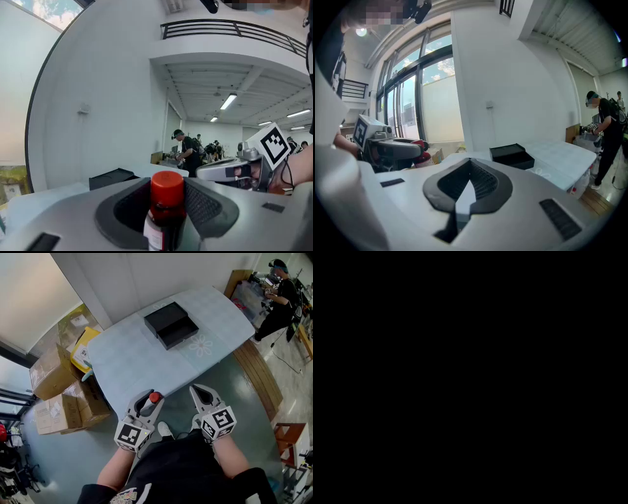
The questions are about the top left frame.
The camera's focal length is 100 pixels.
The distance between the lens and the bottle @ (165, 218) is 0.09 m.
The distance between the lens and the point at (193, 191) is 0.08 m.
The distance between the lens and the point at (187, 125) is 4.99 m.
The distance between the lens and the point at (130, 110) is 1.22 m.
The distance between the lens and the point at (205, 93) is 2.88 m.
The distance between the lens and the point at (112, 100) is 0.94 m.
